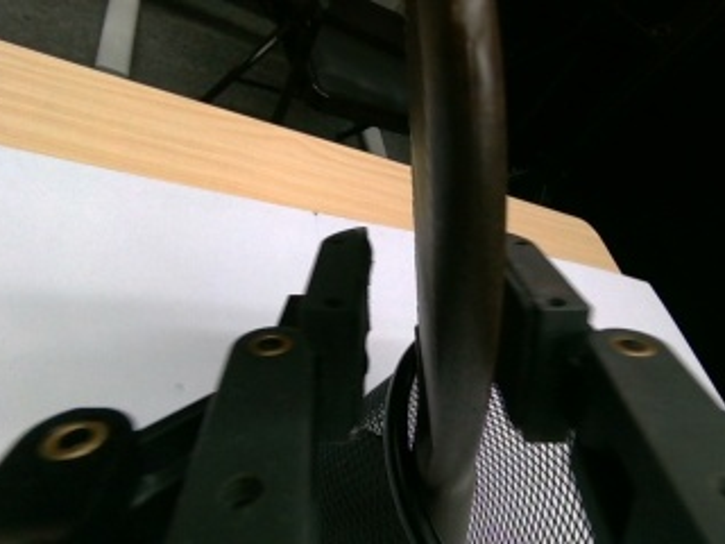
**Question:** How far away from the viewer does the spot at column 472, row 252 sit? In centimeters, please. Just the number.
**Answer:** 6.0

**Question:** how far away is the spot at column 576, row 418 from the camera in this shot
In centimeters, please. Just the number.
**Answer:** 7.9

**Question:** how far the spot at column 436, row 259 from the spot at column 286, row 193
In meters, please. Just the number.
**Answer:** 0.274

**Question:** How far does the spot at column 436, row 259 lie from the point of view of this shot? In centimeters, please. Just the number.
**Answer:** 6.2

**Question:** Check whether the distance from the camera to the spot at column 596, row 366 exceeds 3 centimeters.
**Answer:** Yes.

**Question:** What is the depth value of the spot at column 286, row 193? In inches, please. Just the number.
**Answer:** 12.8

